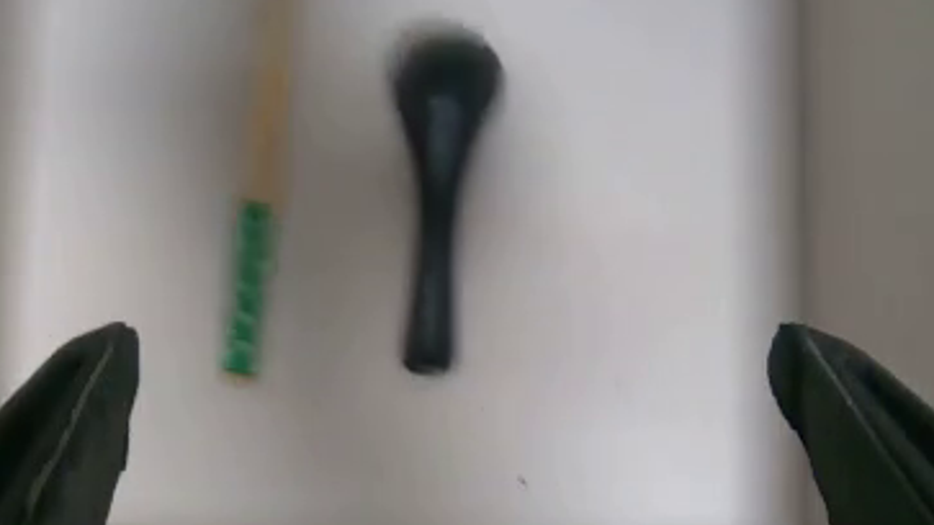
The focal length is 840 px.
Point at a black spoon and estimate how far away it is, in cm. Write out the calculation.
Location: (448, 70)
Edges: (447, 32), (447, 366)
Apparent size = 366 - 32 = 334 px
Actual size ≈ 12.6 cm
Depth = focal length × actual size / apparent size = 840 × 12.6 / 334 = 31.7 cm
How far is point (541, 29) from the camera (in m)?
0.323
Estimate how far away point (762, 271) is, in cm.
32.7
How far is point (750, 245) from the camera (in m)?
0.327
